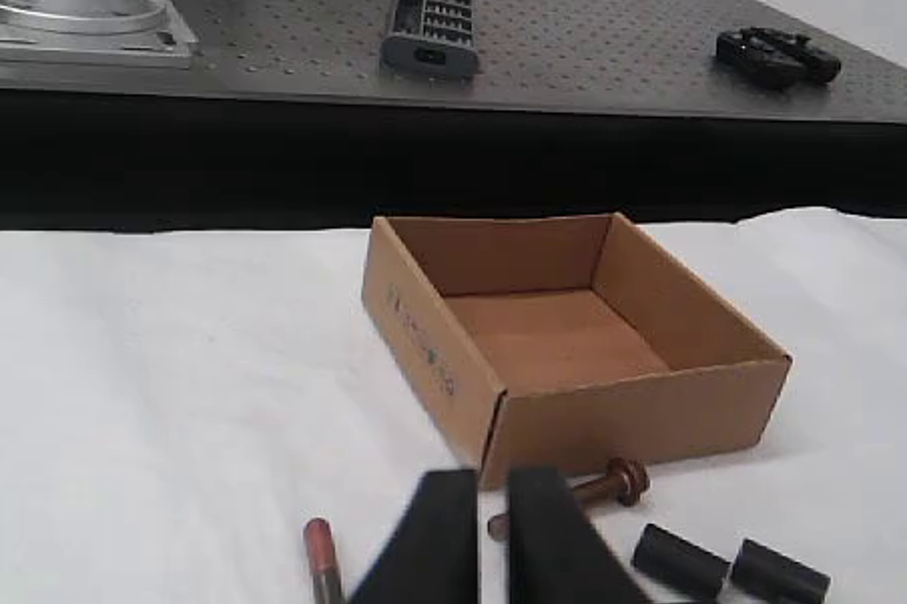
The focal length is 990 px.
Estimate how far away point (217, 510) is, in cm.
36.4
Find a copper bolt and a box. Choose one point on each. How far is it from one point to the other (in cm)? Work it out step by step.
Copper bolt: at (627, 480), depth ≈ 40.8 cm
Box: at (560, 344), depth ≈ 51.3 cm
Difference in the image plane ≈ 5.2 cm
Depth difference = 51.3 − 40.8 = 10.5 cm
Straight-line distance = √(difference in the image plane² + depth difference²) = √(5.2² + 10.5²) = 11.7 cm
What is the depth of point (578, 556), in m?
0.09
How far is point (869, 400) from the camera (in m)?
0.53
